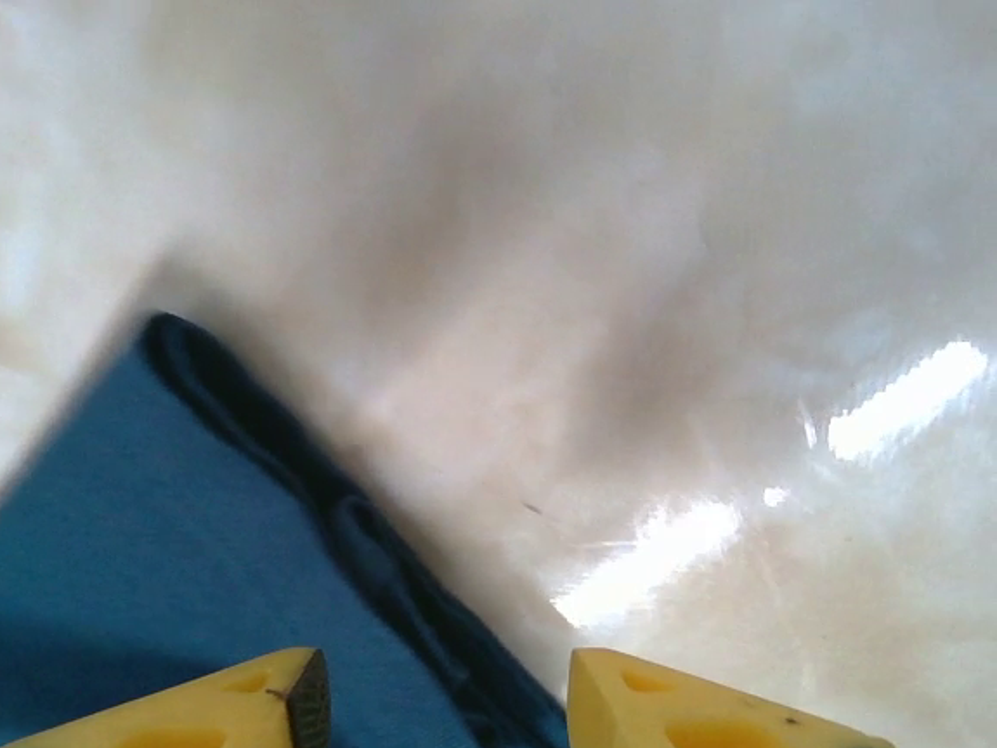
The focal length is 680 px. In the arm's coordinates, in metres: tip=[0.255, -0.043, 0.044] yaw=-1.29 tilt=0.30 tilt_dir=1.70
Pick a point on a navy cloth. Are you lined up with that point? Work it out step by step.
Navy cloth: at (182, 538)
Where the gripper would land: (503, 540)
Gap right in the image ~ -0.063 m
Gap up in the image ~ -0.006 m
Image right, in the arm's axes = (cos(yaw), sin(yaw)) = (cos(-1.29), sin(-1.29)) = (0.277, -0.961)
Image up, in the arm's axes = (-sin(yaw), cos(yaw)) = (0.961, 0.277)
Move = gap right * image right + gap up * image up = -0.063 * (0.277, -0.961) + (-0.006) * (0.961, 0.277) = (-0.023, 0.059) m
New position = tip + move = (0.255, -0.043) + (-0.023, 0.059) = (0.232, 0.016) m
Length of the move = sqrt((-0.023)**2 + 0.059**2) = 0.063 m
Lined up (within 0.02 m)? 0.063 >= 0.02, so no
